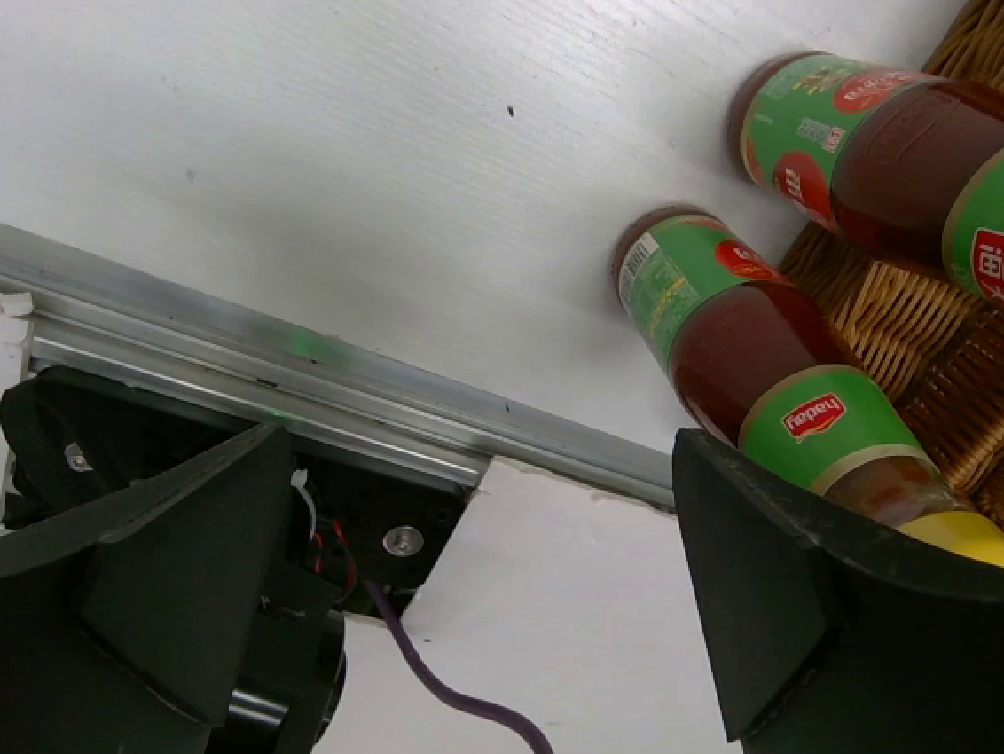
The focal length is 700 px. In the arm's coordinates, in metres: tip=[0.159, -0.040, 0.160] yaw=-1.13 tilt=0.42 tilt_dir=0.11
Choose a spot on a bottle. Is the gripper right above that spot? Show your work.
Bottle: at (944, 176)
Where the gripper would land: (438, 233)
Gap right in the image ≈ 0.117 m
Gap up in the image ≈ 0.047 m
Image right, in the arm's axes = (cos(yaw), sin(yaw)) = (cos(-1.13), sin(-1.13)) = (0.427, -0.904)
Image up, in the arm's axes = (-sin(yaw), cos(yaw)) = (0.904, 0.427)
Move = gap right × image right + gap up × image up = 0.117 × (0.427, -0.904) + 0.047 × (0.904, 0.427) = (0.092, -0.086) m
Target = tip + move = (0.159, -0.040) + (0.092, -0.086) = (0.251, -0.126) m
Distance to move = √(0.092² + (-0.086)²) = 0.126 m
Lined up (within 0.02 m)? 0.126 ≥ 0.02, so no
